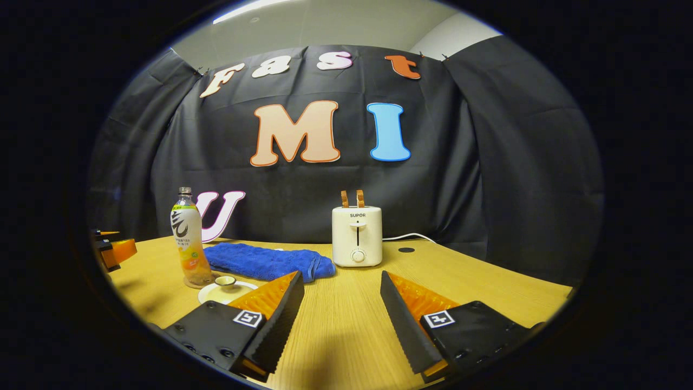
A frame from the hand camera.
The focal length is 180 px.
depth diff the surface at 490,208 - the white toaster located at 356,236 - 14.5 cm.
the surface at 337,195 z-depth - 69.0 cm.
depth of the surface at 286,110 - 64.8 cm.
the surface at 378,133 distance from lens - 65.3 cm.
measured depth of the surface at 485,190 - 57.6 cm.
